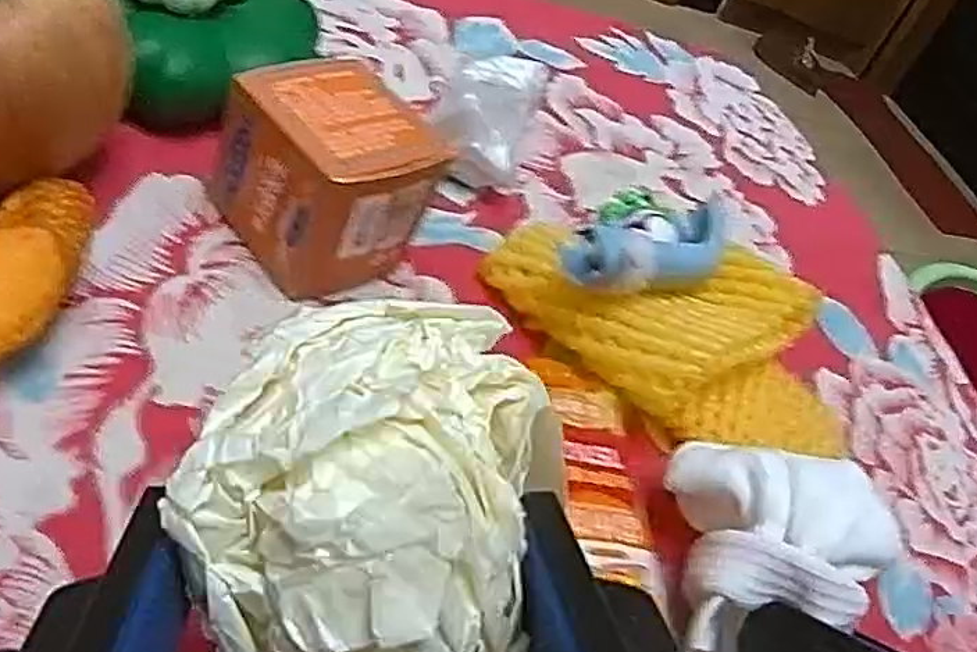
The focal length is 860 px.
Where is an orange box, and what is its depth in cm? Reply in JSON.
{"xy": [327, 180], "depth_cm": 20.9}
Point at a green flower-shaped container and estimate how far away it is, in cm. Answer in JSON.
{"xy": [209, 41], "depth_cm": 27.0}
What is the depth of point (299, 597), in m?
0.091
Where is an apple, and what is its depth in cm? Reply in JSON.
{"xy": [7, 75], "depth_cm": 19.0}
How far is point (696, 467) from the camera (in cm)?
20.2
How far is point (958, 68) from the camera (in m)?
2.334
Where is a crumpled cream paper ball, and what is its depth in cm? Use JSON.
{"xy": [375, 513], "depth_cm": 9.3}
